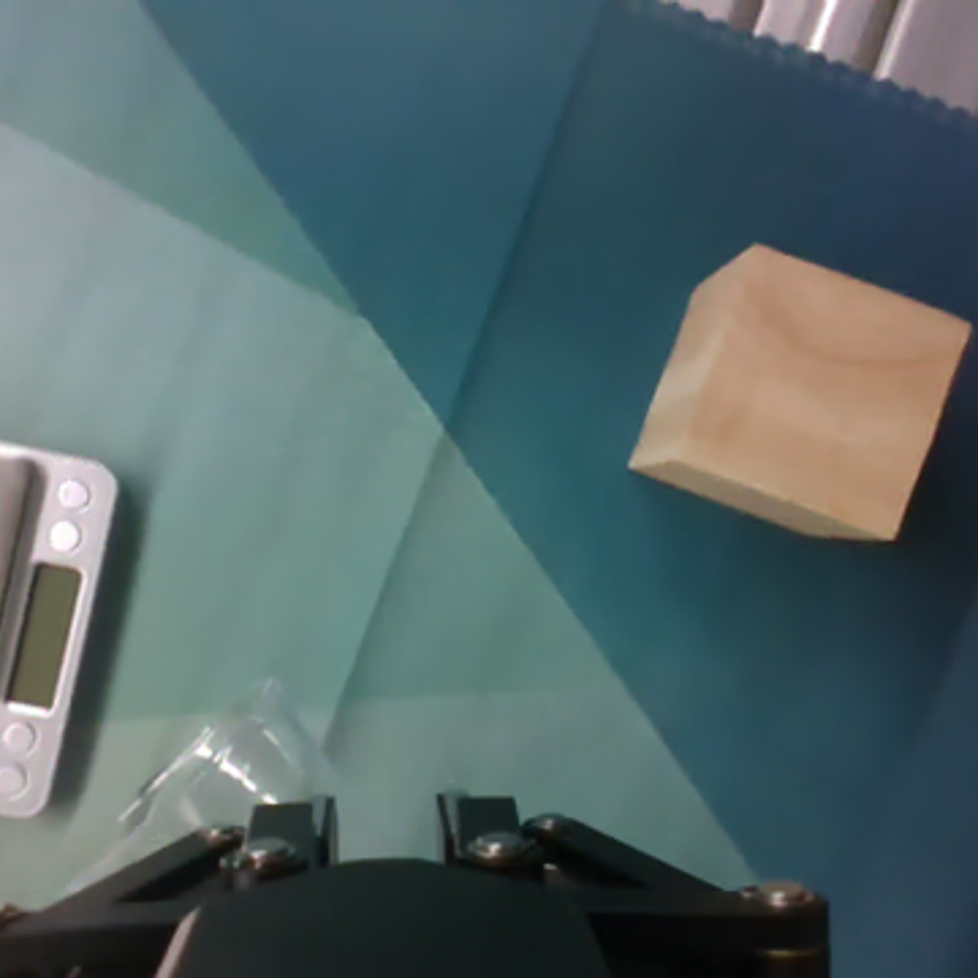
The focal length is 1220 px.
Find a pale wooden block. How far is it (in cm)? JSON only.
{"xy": [791, 422], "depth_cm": 31.0}
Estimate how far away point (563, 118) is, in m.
0.372
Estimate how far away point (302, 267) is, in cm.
37.0
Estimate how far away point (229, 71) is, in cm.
37.2
